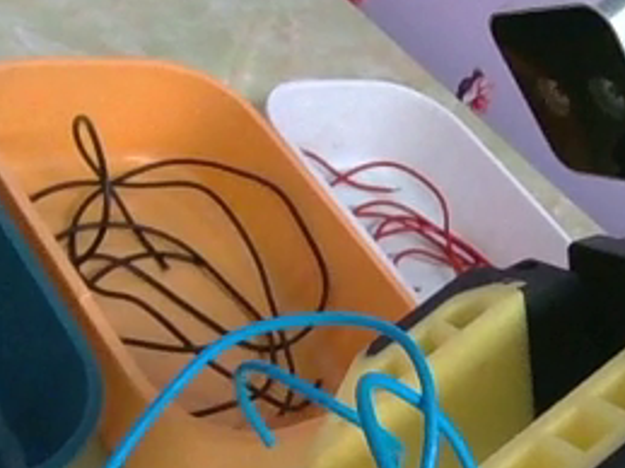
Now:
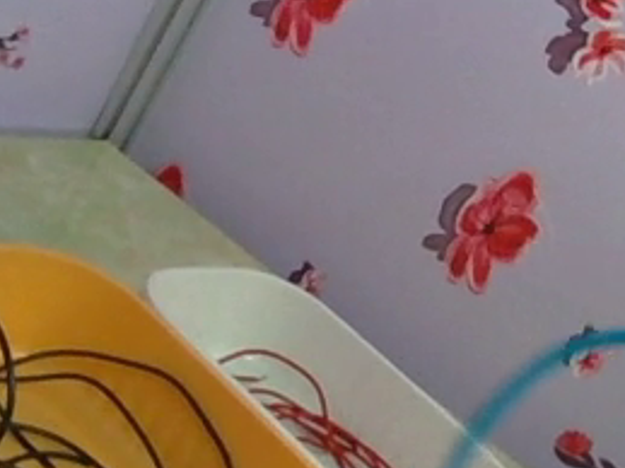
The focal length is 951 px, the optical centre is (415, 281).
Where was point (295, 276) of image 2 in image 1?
[465, 84]
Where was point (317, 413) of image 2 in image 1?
[440, 226]
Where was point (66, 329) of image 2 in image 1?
[187, 139]
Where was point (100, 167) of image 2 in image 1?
out of view
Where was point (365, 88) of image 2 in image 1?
out of view
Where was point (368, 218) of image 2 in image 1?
hidden
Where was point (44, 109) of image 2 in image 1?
out of view
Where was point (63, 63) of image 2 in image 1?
out of view
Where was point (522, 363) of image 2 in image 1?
out of view
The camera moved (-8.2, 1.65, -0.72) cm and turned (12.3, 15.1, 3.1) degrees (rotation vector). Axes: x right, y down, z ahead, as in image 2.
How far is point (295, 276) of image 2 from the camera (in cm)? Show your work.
Match in image 1: (465, 84)
Lens distortion: small
Corrected for the turn = (465, 84) rotated by (-12.3, -15.1, -3.1) degrees = (207, 294)
Disparity in x = 207 - 295 = -88 px
Pixels from centre = 207 - 415 = -208 px
Depth = (focal length * move right - pixels from centre * move ahead) / disparity = (951 * (-8.2) - (-208) * (-0.72)) / (-88) = (-7798.2 - 149.76) / (-88) = -7947.96 / (-88) = 90.3 cm
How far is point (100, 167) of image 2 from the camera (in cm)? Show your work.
Match in image 1: out of view, so can't triangulate
Estimated depth ~ 81.5 cm
